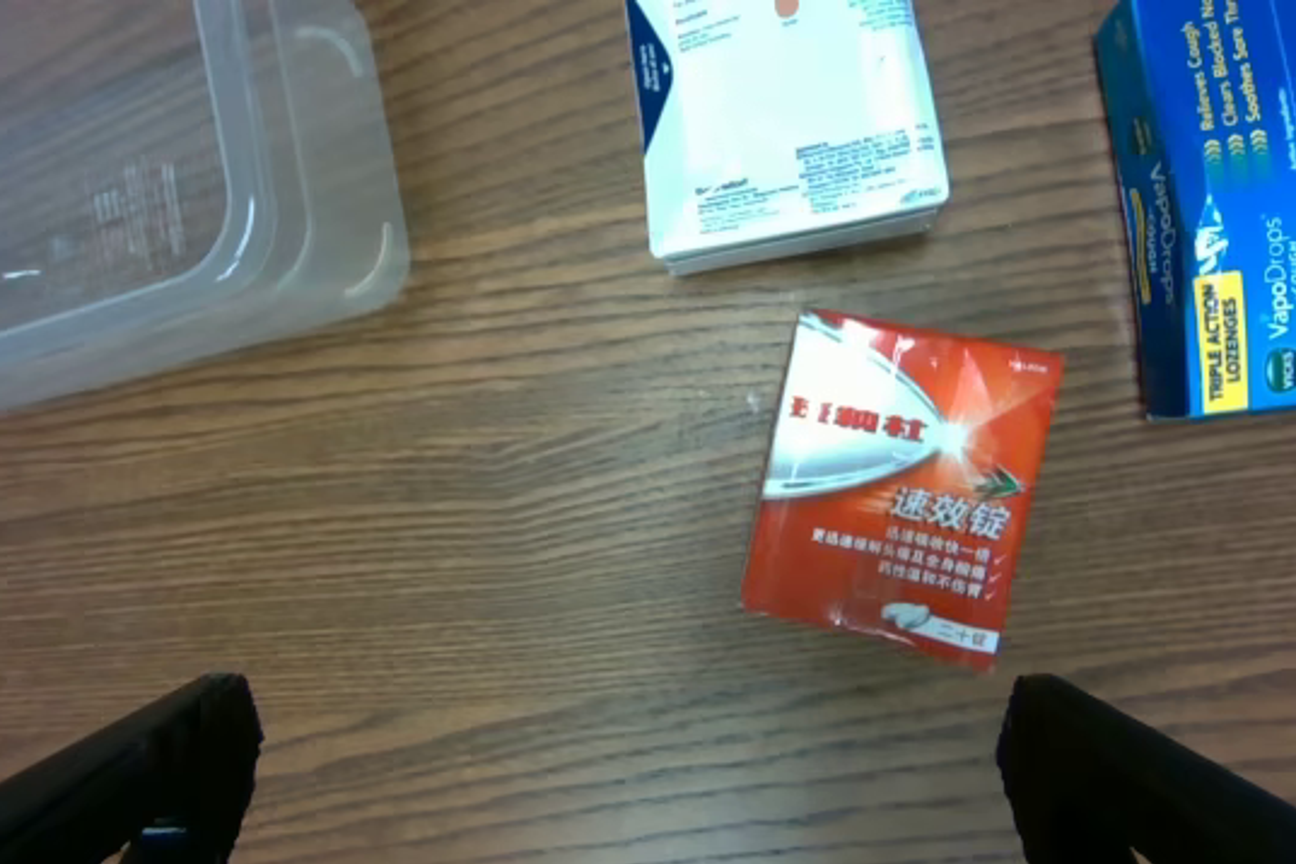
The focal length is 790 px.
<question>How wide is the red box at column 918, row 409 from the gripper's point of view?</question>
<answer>6.8 cm</answer>
